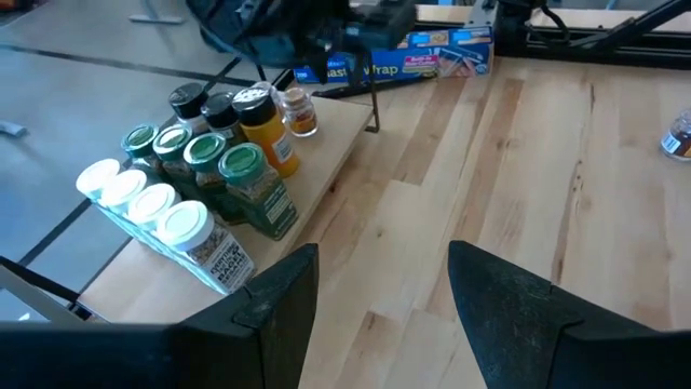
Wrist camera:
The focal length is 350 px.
Q: If I tell the robot to shift its gripper leftward in the camera frame, will that help it reach the black-lidded jar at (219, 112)?
A: Yes
Q: Reading the photo right to left like a line of Arabic text, do you come to the black lid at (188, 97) after or before the photo's centre?
A: After
